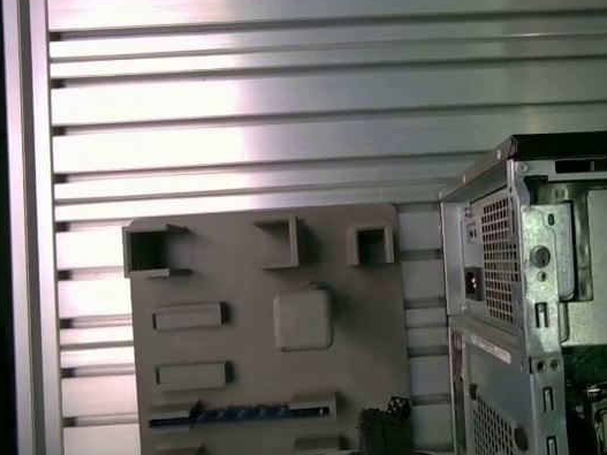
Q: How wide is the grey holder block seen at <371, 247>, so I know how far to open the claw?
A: 34 millimeters
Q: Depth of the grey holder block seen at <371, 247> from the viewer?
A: 360 millimeters
